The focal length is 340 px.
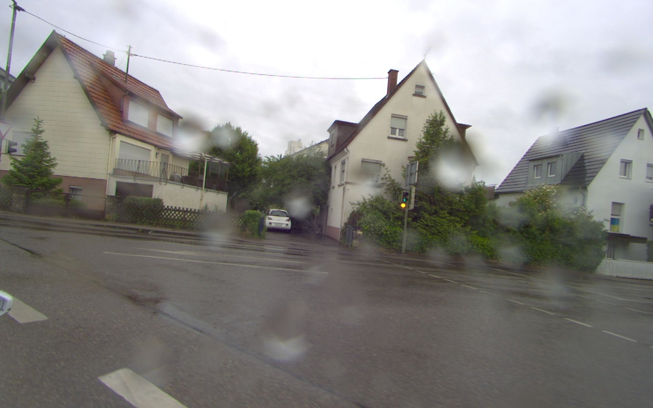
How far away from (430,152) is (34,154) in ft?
62.3

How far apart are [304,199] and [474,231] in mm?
10897

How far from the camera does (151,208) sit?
49.0ft

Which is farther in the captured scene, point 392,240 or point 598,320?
point 392,240

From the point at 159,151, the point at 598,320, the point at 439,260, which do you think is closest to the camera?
the point at 598,320

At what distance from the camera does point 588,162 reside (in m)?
23.9

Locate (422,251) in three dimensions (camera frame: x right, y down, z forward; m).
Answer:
(4.85, 1.86, 17.15)

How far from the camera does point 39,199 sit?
15005mm

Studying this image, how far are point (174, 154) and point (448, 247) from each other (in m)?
18.7

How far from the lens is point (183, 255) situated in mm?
8670

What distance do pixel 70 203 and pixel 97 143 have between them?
378cm

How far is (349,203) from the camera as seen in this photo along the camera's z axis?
19580 mm

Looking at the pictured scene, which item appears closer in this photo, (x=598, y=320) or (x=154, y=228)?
(x=598, y=320)

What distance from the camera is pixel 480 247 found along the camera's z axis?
58.0 feet

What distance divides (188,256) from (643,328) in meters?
10.2

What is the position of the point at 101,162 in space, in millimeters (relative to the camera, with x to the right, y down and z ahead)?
(-12007, -2575, 17753)

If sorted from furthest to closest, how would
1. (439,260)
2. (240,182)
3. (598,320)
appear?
(240,182) → (439,260) → (598,320)

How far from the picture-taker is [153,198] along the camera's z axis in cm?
1734

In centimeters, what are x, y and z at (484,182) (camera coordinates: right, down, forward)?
(1830, -347, 3915)

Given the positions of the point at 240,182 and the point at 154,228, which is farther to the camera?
the point at 240,182

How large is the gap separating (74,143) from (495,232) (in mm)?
23340

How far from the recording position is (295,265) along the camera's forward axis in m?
9.22

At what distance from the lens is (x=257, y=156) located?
1293 inches
